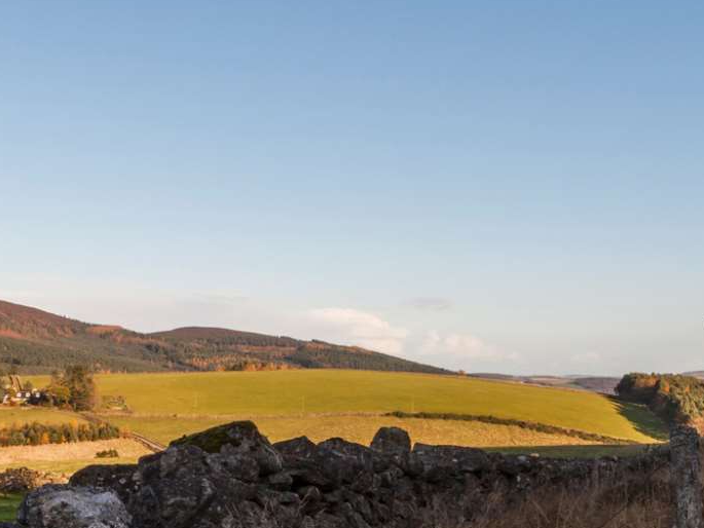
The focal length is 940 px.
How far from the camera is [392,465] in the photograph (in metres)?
9.96

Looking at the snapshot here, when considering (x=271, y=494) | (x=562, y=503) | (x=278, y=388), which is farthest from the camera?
(x=278, y=388)

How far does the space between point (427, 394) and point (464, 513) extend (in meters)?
43.3

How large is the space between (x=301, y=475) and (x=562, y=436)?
37.4 meters

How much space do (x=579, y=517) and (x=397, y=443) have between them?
288 centimetres

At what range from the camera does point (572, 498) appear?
1028 centimetres

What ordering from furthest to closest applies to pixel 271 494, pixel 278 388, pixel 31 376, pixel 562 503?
pixel 31 376
pixel 278 388
pixel 562 503
pixel 271 494

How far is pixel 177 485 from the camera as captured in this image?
7.00 metres

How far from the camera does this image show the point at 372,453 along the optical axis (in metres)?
9.93

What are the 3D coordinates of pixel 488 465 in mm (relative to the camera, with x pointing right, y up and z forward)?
(1734, -2553, 11631)

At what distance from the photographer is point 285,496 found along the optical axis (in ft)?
26.9

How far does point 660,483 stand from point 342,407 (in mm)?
37177

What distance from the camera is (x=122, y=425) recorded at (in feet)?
148

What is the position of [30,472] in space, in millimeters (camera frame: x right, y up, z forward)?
(-11544, -7566, 34231)

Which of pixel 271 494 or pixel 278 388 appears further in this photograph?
pixel 278 388

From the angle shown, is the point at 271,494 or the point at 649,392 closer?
the point at 271,494

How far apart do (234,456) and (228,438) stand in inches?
30.5

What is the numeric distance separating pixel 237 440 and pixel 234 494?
4.04 feet

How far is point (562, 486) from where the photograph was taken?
11783 millimetres

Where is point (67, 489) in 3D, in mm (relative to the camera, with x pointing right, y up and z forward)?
(-1525, -1223, 5093)

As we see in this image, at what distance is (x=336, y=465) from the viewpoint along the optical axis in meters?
8.96

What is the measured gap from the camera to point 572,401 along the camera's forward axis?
200 feet
